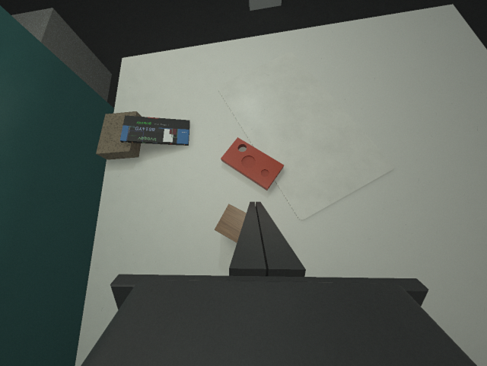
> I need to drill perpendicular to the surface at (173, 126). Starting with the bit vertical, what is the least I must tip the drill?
15 deg
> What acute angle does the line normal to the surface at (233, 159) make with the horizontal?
90 deg
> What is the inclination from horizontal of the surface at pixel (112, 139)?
0 deg
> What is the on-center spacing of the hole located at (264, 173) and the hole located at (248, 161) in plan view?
4 cm
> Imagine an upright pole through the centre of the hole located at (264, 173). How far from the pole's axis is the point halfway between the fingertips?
10 cm
